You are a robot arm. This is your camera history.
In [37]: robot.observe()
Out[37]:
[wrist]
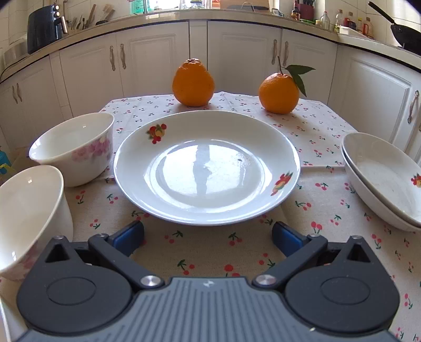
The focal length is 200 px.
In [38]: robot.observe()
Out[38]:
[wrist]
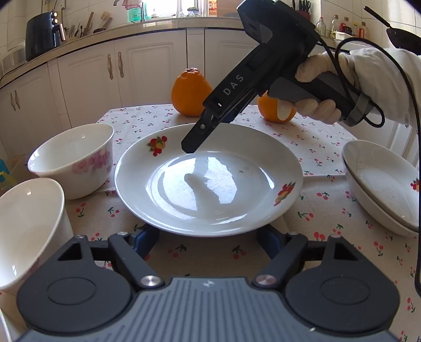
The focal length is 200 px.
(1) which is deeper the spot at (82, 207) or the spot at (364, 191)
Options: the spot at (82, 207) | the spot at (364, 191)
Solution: the spot at (82, 207)
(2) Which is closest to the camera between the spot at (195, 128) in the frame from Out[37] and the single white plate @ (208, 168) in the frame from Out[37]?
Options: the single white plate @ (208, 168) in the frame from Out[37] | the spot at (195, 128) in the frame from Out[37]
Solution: the single white plate @ (208, 168) in the frame from Out[37]
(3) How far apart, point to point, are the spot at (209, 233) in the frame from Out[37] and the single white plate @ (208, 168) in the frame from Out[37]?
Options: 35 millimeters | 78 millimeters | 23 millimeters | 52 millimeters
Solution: 78 millimeters
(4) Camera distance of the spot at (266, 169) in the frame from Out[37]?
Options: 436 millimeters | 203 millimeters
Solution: 203 millimeters
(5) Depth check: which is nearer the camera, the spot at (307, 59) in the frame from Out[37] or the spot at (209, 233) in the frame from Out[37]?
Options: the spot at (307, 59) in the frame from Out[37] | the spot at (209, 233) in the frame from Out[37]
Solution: the spot at (209, 233) in the frame from Out[37]
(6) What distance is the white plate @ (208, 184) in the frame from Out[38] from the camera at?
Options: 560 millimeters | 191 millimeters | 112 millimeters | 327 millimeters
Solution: 191 millimeters
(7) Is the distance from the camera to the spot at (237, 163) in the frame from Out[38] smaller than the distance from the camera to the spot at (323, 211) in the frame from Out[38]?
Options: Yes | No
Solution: No
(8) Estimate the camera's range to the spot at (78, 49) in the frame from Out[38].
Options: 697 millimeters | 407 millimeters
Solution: 697 millimeters
